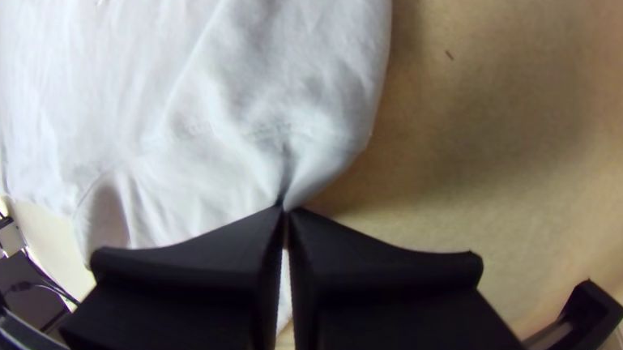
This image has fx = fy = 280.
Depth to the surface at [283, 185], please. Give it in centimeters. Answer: That's 10.3 centimeters.
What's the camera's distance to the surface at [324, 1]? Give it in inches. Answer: It's 3.0 inches away.
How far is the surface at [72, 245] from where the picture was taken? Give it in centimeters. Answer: Roughly 19.9 centimeters from the viewpoint.
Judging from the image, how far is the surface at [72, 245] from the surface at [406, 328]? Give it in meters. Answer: I'd say 0.305 meters.
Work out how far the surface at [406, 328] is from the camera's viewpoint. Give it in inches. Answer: That's 1.4 inches.
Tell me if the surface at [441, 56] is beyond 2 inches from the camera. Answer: Yes.
